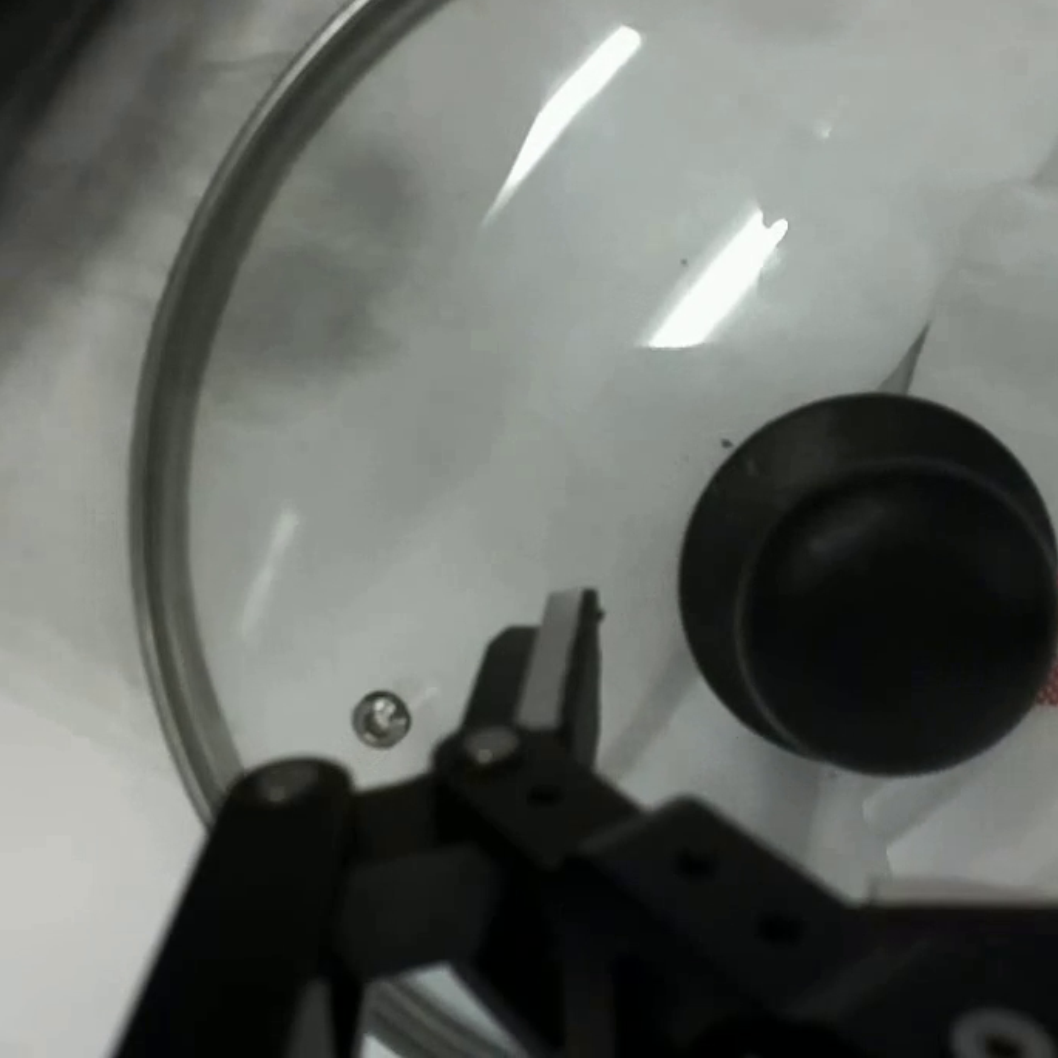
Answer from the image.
Question: How far does the black knob at (x=870, y=558) sit from the lid at (x=651, y=195) in metres?
Answer: 0.085 m

Question: need width of the black knob
(in metres)
Answer: 0.057 m

Question: Could you check which is nearer to the camera, the black knob or the lid at (x=651, y=195)?
Answer: the black knob

